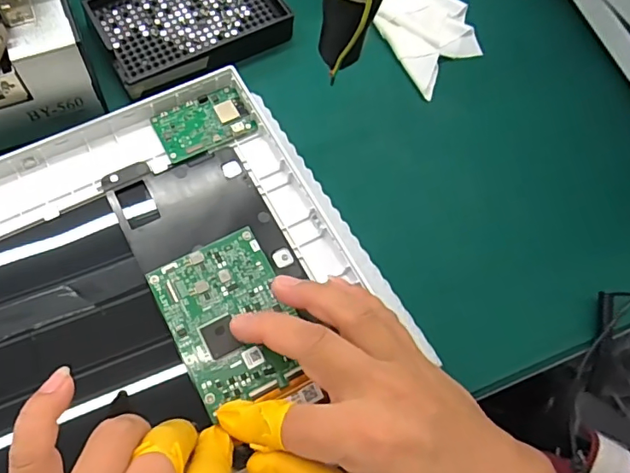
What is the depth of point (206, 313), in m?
0.285
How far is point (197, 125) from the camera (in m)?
0.339
